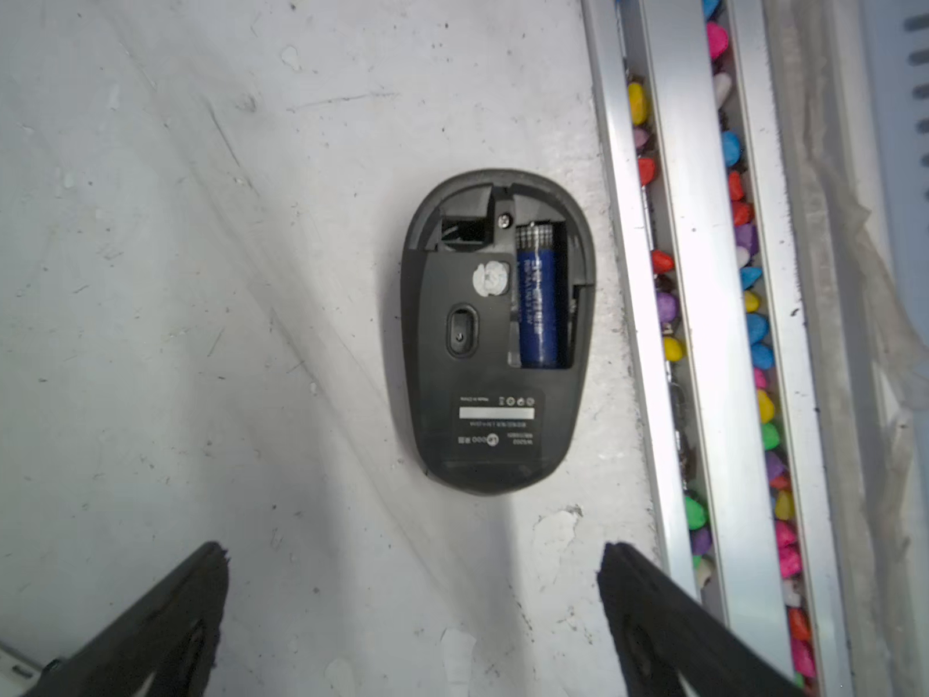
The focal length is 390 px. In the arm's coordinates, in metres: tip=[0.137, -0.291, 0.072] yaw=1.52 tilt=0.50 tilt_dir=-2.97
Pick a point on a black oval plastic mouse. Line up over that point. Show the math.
Black oval plastic mouse: pixel (497, 272)
Where the gripper would land: (439, 486)
Gap right in the picture ≈ 0.020 m
Gap up in the picture ≈ 0.072 m
Picture right, in the arm's axes = (cos(yaw), sin(yaw)) = (cos(1.52), sin(1.52)) = (0.051, 0.999)
Picture up, in the arm's axes = (-sin(yaw), cos(yaw)) = (-0.999, 0.051)
Move = gap right × picture right + gap up × picture up = 0.020 × (0.051, 0.999) + 0.072 × (-0.999, 0.051) = (-0.071, 0.024) m
Target = tip + move = (0.137, -0.291) + (-0.071, 0.024) = (0.066, -0.267) m
Length of the move = √((-0.071)² + 0.024²) = 0.075 m
Lined up to begin with (within 0.02 m)? 0.075 ≥ 0.02, so no
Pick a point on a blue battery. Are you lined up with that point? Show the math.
Blue battery: pixel (536, 236)
Where the gripper would land: (439, 486)
Gap right in the picture ≈ 0.033 m
Gap up in the picture ≈ 0.083 m
Picture right, in the arm's axes = (cos(yaw), sin(yaw)) = (cos(1.52), sin(1.52)) = (0.051, 0.999)
Picture up, in the arm's axes = (-sin(yaw), cos(yaw)) = (-0.999, 0.051)
Move = gap right × picture right + gap up × picture up = 0.033 × (0.051, 0.999) + 0.083 × (-0.999, 0.051) = (-0.081, 0.037) m
Target = tip + move = (0.137, -0.291) + (-0.081, 0.037) = (0.056, -0.254) m
Length of the move = √((-0.081)² + 0.037²) = 0.089 m
Lined up (within 0.02 m)? 0.089 ≥ 0.02, so no
